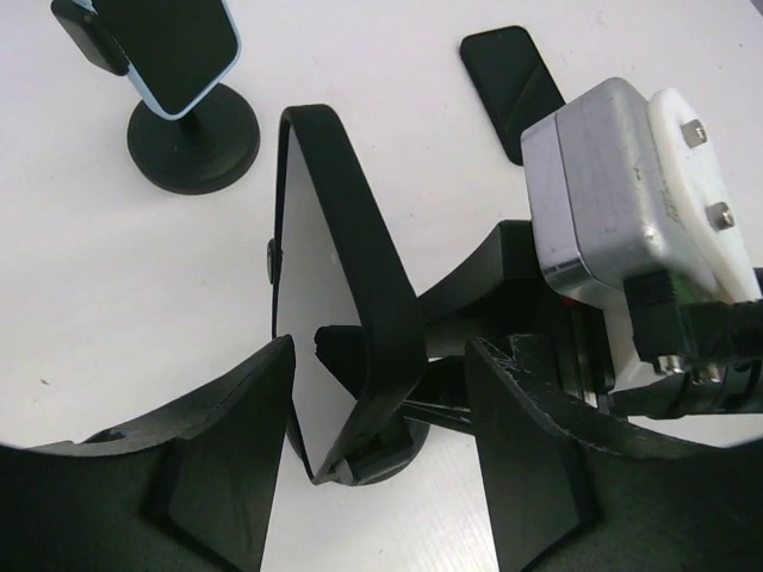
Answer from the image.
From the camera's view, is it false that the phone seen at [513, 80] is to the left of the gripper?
yes
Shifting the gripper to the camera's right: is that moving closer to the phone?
yes
